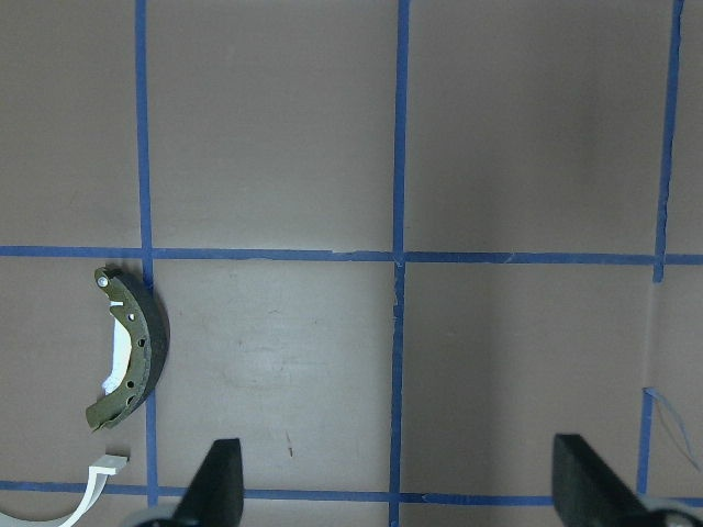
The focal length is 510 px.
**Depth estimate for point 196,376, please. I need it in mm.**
around 494 mm

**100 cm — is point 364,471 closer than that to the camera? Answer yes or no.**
yes

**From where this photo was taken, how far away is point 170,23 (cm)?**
around 46.2 cm

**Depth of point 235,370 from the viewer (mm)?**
around 493 mm

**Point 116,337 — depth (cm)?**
around 47.8 cm

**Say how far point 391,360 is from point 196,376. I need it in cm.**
around 19.0 cm

